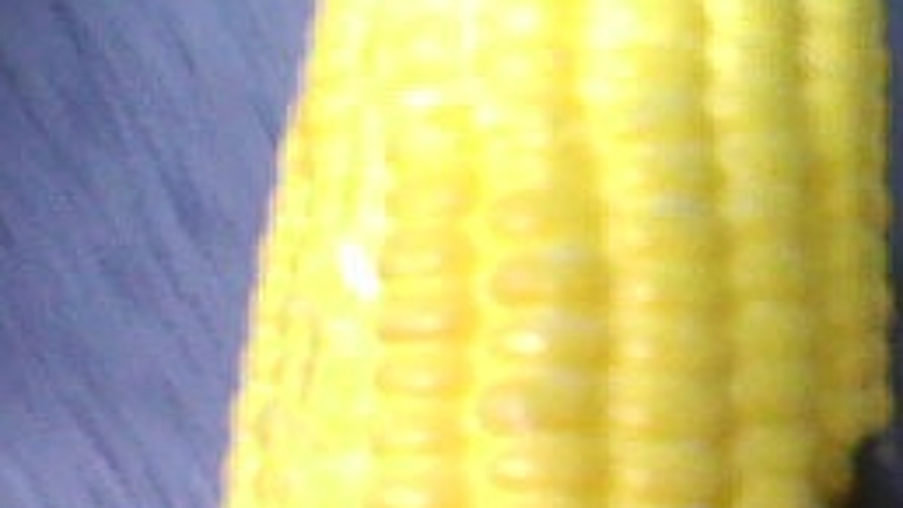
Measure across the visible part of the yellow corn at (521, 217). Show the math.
True span ≈ 4.1 cm
Opposite edges: (275, 216), (884, 219)
Span in pixels = √((884 − 275)² + (219 − 216)²) = 609 px
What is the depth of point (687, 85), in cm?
10.7
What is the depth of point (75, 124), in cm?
23.2
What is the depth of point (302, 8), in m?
0.230
